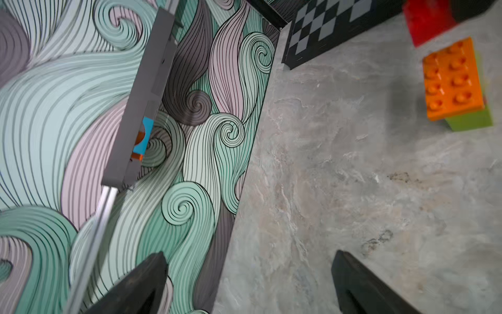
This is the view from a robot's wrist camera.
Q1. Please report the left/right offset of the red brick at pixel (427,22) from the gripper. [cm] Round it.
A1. 14 centimeters right.

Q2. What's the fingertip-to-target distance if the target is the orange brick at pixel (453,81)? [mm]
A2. 224 millimeters.

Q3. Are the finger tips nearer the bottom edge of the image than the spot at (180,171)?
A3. Yes.

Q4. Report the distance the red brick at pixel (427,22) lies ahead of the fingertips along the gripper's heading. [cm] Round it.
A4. 10 centimeters.

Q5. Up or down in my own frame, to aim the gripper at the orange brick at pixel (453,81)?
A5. Up.

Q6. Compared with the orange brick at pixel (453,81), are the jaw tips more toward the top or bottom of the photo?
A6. Bottom.

